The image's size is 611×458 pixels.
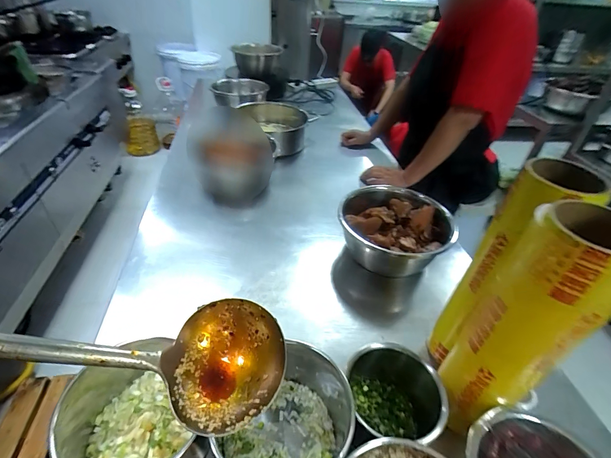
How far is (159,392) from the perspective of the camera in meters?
0.473

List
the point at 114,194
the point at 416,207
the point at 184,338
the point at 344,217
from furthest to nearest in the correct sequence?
the point at 114,194, the point at 416,207, the point at 344,217, the point at 184,338

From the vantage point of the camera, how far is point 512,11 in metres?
0.636

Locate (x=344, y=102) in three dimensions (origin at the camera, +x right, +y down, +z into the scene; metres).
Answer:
(0.193, -0.624, 1.608)

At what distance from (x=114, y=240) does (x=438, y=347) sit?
229.0 cm

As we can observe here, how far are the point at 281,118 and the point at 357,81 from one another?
141.8cm

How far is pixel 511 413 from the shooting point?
1.364ft

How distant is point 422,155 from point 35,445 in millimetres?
1553

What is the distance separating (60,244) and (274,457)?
1.417 metres

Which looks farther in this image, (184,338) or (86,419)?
(86,419)

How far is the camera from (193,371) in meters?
0.331

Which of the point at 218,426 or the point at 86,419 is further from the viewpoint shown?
the point at 86,419

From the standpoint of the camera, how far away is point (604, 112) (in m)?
1.400

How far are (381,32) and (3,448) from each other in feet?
10.093

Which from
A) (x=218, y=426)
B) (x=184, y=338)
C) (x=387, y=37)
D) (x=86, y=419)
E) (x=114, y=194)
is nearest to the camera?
(x=218, y=426)

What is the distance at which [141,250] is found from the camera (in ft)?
7.626

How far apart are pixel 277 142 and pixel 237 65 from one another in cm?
74.1

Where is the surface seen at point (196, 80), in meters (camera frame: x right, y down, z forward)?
(-0.698, -0.954, 2.086)

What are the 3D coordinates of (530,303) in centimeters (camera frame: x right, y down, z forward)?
(23.4, 7.8, 34.1)

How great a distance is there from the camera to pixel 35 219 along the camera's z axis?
123.0cm

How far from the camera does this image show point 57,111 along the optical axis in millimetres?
1326

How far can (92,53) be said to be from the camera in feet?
6.013

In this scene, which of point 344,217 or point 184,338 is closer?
point 184,338
